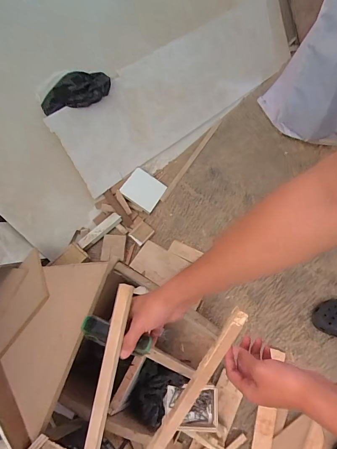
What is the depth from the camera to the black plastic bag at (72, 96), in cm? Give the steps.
Opposite edges: (41, 101), (111, 85)
Actual size parallel to the image plane ≈ 21.4 cm
Apparent size = √((111 - 41)² + (101 - 85)²) = 72 px
Focal length ≈ 280 px
Distance = focal length × actual size / apparent size = 280 × 21.4 / 72 = 83.2 cm
